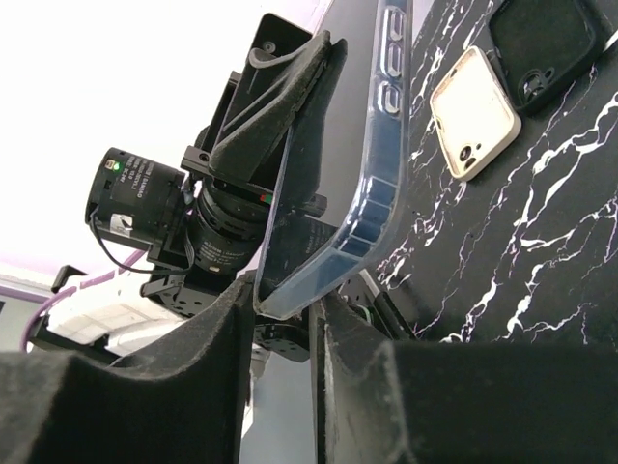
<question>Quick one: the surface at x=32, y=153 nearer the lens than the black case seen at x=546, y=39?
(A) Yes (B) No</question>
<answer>B</answer>
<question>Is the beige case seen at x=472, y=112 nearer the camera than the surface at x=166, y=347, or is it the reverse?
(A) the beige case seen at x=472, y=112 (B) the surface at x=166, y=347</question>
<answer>B</answer>
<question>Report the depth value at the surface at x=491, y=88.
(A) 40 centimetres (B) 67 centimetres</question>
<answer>A</answer>
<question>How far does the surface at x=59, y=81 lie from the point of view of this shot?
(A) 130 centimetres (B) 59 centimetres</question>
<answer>B</answer>
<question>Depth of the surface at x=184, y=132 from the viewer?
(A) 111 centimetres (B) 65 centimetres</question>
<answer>B</answer>
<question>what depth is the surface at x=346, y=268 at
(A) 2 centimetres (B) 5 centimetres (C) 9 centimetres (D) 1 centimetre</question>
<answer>C</answer>
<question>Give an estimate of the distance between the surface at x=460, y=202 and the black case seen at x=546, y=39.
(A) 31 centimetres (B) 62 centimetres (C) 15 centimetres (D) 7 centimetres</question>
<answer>C</answer>
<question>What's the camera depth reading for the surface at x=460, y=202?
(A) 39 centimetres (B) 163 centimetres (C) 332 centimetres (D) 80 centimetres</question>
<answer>A</answer>
